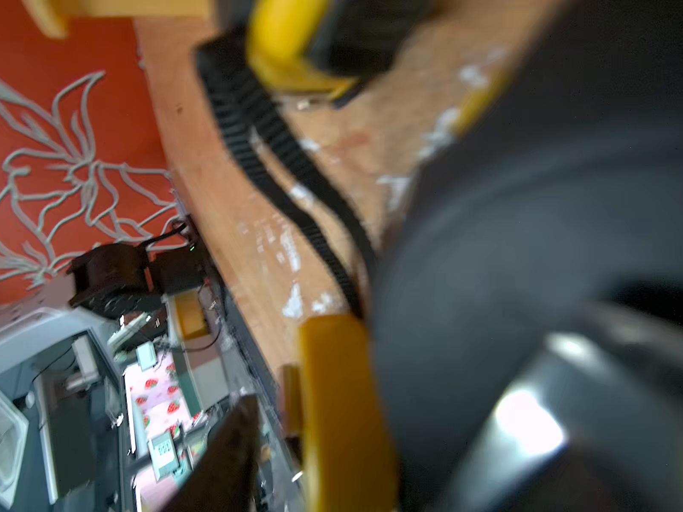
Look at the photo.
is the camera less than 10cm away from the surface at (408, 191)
Yes
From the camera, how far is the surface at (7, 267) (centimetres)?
The depth is 53.7cm.
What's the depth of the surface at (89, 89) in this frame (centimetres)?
Close to 48.7cm.
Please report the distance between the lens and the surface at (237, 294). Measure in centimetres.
It's about 27.7cm away.
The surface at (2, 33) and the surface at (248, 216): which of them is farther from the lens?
The surface at (2, 33) is the farther one.
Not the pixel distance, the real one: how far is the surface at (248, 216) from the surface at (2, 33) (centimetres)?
My estimate is 58.0cm.
